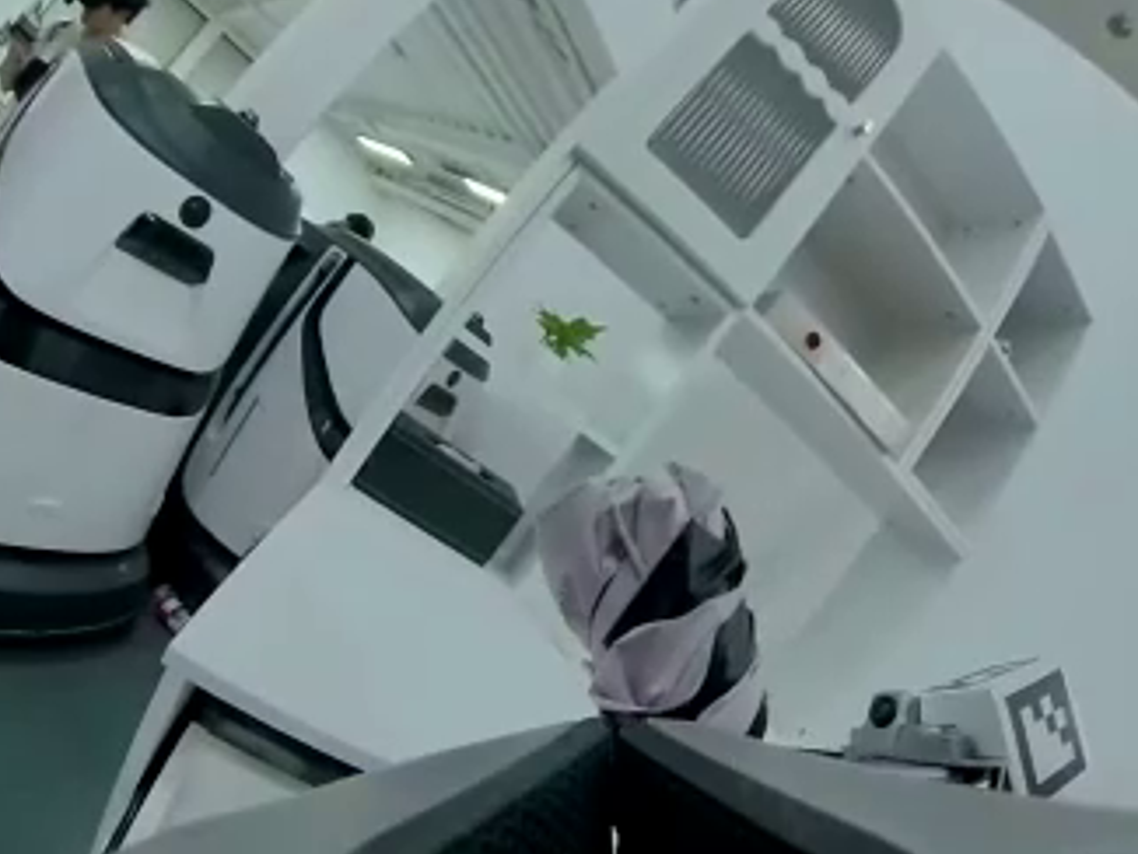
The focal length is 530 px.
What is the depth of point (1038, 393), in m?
0.890
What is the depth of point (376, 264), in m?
1.191
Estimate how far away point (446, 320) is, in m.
0.564
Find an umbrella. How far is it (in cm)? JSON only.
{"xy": [660, 589], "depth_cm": 18.1}
